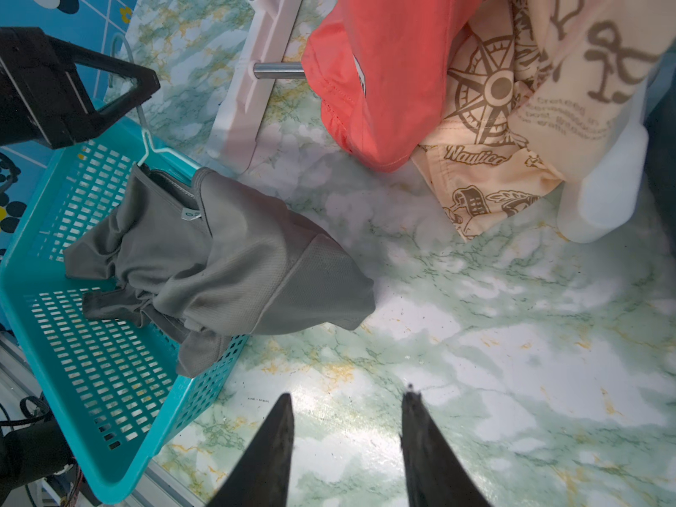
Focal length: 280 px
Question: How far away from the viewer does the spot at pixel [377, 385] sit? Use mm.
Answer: Looks like 266 millimeters.

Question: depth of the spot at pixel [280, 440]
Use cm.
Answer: Looks like 7 centimeters.

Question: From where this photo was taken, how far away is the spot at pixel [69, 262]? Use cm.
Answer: Around 39 centimeters.

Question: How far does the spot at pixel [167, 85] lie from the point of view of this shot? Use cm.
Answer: Around 46 centimeters.

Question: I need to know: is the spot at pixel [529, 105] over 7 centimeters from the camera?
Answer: Yep

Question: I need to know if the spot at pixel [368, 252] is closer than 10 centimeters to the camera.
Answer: Nope

